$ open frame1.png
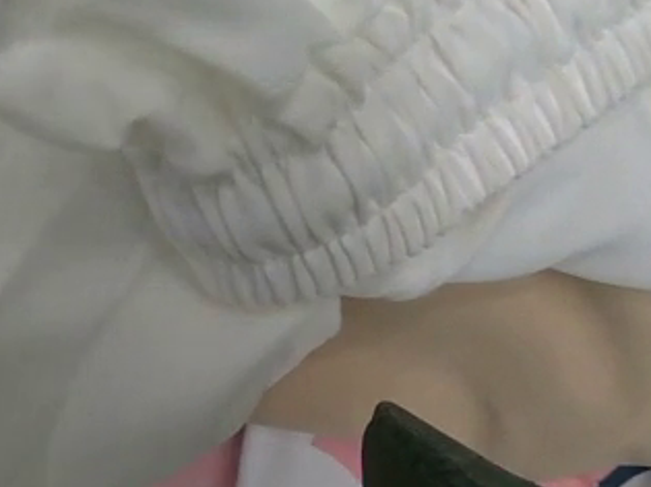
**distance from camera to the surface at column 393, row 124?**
0.136 meters

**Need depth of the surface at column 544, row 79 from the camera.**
0.152 meters

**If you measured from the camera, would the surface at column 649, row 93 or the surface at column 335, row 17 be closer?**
the surface at column 335, row 17

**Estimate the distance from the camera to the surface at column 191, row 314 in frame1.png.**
0.155 meters

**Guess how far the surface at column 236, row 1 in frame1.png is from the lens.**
0.116 meters

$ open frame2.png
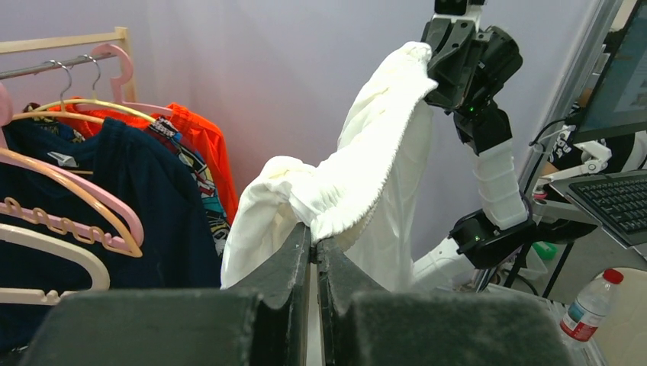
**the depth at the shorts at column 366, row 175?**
0.155 meters

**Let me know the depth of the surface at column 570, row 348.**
0.808 meters

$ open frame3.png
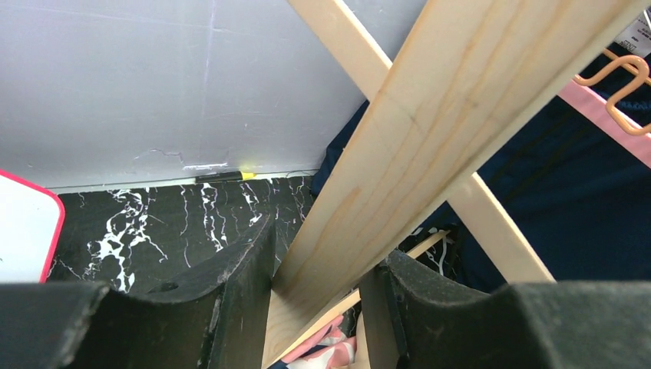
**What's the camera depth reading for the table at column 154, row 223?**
0.460 meters

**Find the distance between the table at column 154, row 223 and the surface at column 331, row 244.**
0.432 meters

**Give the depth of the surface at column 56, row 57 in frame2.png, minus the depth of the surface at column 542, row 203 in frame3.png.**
0.141 meters

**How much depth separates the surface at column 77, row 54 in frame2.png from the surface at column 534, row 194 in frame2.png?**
0.228 meters

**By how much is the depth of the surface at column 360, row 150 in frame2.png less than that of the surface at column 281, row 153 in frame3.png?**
0.413 meters

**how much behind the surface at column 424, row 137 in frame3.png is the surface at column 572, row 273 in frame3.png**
0.337 meters

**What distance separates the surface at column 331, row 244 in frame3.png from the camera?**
0.097 meters

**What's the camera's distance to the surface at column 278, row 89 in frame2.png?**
0.853 meters

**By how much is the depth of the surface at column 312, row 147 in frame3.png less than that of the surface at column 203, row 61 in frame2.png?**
0.281 meters

